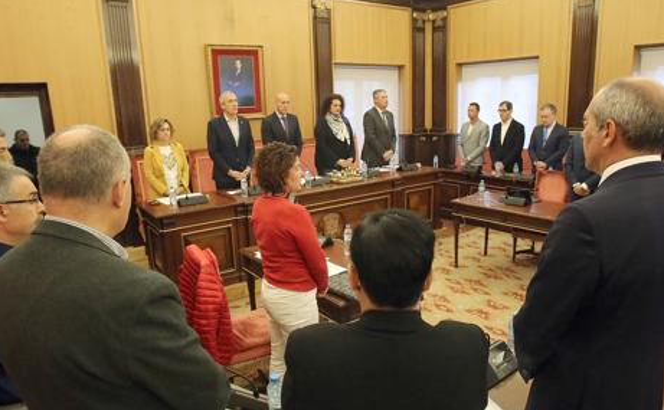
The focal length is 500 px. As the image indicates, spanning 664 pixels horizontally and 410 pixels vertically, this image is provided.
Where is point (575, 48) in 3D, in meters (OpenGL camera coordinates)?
(3.25, 2.09, -6.46)

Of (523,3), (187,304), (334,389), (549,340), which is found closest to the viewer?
(334,389)

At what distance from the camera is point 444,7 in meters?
8.15

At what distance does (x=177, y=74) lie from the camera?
253 inches

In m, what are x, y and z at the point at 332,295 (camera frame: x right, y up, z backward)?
(0.00, -0.51, -2.77)

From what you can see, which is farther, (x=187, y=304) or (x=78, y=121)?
(x=78, y=121)

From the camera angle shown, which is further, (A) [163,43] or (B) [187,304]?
(A) [163,43]

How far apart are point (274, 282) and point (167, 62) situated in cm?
475

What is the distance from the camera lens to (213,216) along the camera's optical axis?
4.54 m

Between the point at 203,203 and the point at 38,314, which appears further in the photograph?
the point at 203,203

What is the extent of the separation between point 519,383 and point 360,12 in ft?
22.9

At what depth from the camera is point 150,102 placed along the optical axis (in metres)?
6.29

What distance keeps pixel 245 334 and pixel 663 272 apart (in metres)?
2.22

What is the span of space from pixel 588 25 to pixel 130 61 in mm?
5697

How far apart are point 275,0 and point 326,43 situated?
923 millimetres

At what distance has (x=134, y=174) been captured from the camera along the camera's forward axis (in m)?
6.07

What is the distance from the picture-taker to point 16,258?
1093 millimetres

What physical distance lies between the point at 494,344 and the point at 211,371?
123 cm

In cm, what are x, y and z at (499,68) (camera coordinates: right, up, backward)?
(264, 215, -771)

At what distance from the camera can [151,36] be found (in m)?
6.20

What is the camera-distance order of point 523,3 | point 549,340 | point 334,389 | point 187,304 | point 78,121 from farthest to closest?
point 523,3, point 78,121, point 187,304, point 549,340, point 334,389

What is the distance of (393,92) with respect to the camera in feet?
27.9

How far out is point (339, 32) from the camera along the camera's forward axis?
756 cm
